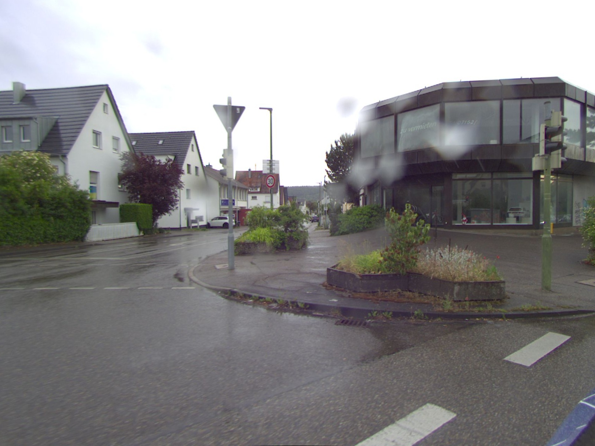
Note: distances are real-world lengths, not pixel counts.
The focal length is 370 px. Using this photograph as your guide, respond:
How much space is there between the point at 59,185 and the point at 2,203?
4.73 metres

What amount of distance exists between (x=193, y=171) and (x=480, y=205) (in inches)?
1232

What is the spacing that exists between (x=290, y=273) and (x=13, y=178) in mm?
15401

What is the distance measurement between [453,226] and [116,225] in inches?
829

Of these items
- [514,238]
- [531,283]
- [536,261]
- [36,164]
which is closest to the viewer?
[531,283]

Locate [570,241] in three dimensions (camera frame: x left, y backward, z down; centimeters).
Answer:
(-1193, -1621, 76)

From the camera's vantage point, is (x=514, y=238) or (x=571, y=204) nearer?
(x=514, y=238)

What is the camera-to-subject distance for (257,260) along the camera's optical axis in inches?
424

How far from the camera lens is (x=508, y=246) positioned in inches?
526

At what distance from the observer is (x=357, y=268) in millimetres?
6974

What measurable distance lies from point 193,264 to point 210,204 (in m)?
43.6

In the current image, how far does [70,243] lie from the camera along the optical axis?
1972cm

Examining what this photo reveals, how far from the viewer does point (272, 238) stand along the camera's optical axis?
12973mm

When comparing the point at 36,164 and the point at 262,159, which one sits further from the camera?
the point at 36,164

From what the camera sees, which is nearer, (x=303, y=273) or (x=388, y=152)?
(x=303, y=273)

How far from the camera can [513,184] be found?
31.2 metres

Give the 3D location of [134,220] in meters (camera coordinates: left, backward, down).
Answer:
(11.98, -27.06, -0.20)

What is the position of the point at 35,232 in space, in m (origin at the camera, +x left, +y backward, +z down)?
(12.85, -18.06, 0.44)

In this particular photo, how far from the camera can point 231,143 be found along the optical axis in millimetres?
9476

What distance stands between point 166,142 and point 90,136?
16892mm

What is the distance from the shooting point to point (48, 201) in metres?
18.9

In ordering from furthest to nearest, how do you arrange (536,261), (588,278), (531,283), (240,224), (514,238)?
(514,238)
(240,224)
(536,261)
(588,278)
(531,283)

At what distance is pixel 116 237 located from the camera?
24801mm
